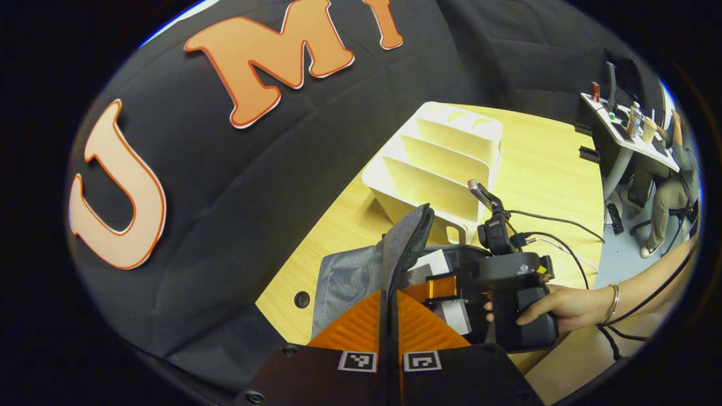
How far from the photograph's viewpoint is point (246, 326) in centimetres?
52.7

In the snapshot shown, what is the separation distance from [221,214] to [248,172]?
0.385ft

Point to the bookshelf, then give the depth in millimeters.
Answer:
(441,164), 496 millimeters

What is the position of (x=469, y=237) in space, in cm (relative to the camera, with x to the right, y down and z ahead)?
(24.7, 8.9, 43.3)

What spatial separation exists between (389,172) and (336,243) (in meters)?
0.274

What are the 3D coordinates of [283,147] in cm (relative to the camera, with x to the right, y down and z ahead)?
(-18.0, -14.4, 45.3)

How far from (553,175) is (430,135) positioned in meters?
0.419

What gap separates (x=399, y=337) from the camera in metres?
0.081

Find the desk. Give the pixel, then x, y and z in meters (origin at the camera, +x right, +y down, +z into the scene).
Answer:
[542,164], at (0.564, -0.143, 0.473)

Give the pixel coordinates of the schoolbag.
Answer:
[404,241]

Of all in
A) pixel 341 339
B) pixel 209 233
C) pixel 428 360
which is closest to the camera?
pixel 428 360

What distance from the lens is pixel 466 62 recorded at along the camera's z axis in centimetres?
69.1

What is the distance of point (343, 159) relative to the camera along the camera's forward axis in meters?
0.649

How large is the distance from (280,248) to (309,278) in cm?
12.7

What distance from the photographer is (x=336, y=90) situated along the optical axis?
19.21 inches

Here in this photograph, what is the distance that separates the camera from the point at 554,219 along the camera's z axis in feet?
1.214

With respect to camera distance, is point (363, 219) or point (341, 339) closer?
point (341, 339)

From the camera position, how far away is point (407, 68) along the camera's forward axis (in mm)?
627

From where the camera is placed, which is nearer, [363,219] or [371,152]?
[363,219]

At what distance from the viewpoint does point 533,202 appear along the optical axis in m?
0.426
